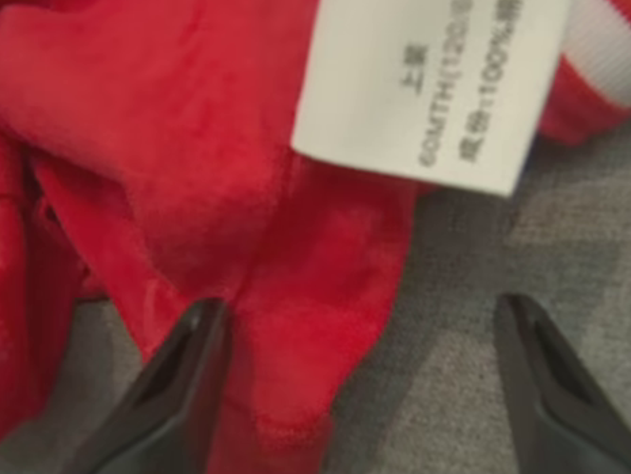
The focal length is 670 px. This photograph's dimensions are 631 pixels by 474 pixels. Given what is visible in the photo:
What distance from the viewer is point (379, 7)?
0.081m

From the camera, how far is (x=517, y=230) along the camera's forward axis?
109mm

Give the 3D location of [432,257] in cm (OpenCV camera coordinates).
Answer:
(2.0, 0.4, 11.5)

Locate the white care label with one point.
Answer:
[434,63]

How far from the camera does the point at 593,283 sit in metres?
0.098

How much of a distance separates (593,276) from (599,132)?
0.027 meters

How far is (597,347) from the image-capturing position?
0.093m

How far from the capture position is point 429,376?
10.2 cm

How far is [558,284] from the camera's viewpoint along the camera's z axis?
0.329ft

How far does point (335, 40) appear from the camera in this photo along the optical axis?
8.3cm

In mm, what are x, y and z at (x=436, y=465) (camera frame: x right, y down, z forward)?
(18, 33, 96)

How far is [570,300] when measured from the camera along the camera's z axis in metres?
0.098
